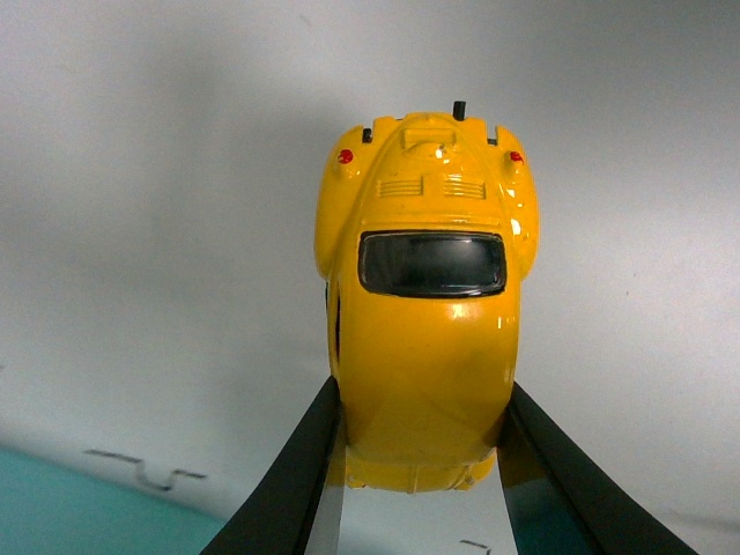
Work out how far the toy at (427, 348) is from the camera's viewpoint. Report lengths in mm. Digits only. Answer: 83
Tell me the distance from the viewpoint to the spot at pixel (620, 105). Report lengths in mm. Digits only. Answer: 178
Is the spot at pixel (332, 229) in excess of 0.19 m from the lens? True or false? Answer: false
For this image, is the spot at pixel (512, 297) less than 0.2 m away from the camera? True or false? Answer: true
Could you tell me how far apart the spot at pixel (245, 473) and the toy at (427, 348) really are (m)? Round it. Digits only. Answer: 0.20
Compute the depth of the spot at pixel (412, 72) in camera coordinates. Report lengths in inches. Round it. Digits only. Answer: 7
